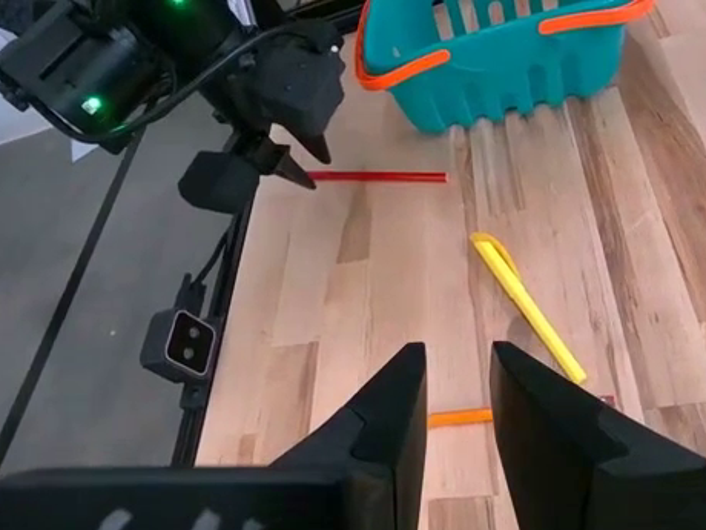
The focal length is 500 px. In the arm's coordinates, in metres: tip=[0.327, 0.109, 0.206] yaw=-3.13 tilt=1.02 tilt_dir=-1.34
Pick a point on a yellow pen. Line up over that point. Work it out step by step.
Yellow pen: at (493, 254)
Where the gripper would land: (566, 525)
Error right in the picture ≈ -0.021 m
Error up in the picture ≈ 0.179 m
Picture right, in the arm's axes = (cos(yaw), sin(yaw)) = (cos(-3.13), sin(-3.13)) = (-1.000, -0.012)
Picture up, in the arm's axes = (-sin(yaw), cos(yaw)) = (0.012, -1.000)
Move = error right × picture right + error up × picture up = -0.021 × (-1.000, -0.012) + 0.179 × (0.012, -1.000) = (0.023, -0.179) m
Goal = tip + move = (0.327, 0.109) + (0.023, -0.179) = (0.350, -0.070) m
Distance to move = √(0.023² + (-0.179)²) = 0.180 m
Lined up already (within 0.02 m)? 0.180 ≥ 0.02, so no
